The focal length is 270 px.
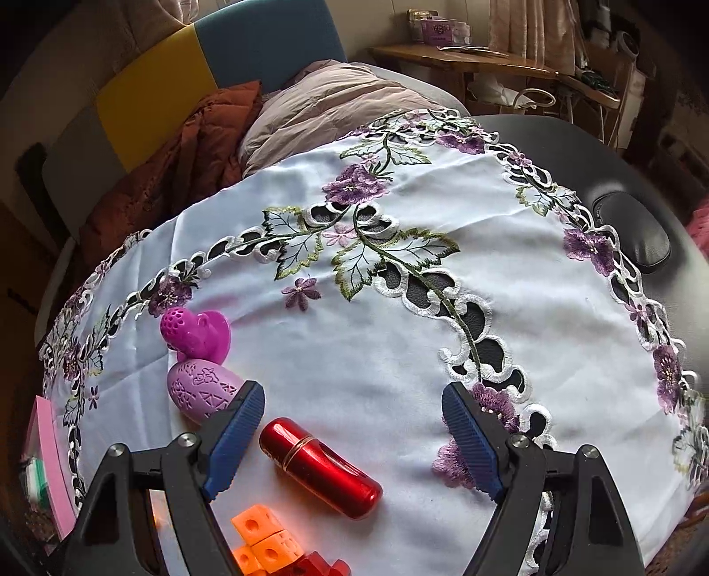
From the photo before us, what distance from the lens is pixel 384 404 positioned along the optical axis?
5.88 inches

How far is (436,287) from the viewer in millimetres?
179

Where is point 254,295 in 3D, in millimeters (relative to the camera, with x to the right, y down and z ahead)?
(-78, -11, 205)

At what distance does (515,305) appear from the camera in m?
0.16

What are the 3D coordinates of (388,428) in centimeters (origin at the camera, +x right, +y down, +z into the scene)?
(2.0, 6.6, 14.2)

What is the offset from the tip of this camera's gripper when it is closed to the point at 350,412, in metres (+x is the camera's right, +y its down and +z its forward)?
(-0.002, 0.023, 0.022)

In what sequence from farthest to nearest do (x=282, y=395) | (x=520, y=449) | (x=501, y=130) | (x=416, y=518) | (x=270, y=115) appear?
(x=270, y=115)
(x=501, y=130)
(x=282, y=395)
(x=416, y=518)
(x=520, y=449)

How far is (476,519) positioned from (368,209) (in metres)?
0.24

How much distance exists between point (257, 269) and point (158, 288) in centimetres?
12.6

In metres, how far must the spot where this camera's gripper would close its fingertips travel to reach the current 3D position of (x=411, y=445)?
0.05

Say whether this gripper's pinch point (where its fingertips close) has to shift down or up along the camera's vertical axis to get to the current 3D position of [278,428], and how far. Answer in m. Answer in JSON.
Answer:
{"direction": "down", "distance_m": 0.026}

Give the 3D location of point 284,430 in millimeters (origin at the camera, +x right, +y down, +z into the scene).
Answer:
(-36, 64, 131)

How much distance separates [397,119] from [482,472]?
1.326ft

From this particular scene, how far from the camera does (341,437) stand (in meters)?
0.14

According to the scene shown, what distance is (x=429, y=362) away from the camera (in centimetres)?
15.6

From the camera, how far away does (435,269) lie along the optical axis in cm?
18.6

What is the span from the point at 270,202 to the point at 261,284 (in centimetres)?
10.4

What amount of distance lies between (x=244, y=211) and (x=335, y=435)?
0.781 feet

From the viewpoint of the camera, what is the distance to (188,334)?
0.17m

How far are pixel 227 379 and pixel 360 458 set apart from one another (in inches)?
3.68

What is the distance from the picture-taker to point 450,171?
23.3 cm

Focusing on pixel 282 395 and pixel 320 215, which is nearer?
pixel 282 395

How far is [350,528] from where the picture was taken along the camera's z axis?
11.6 cm

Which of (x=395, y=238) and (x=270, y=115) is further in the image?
(x=270, y=115)

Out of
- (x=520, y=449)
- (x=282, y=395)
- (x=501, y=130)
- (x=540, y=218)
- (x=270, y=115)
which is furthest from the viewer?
(x=270, y=115)

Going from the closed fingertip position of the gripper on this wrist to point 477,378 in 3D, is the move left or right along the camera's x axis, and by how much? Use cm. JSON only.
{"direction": "right", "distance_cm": 7.2}

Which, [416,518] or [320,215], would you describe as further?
[320,215]
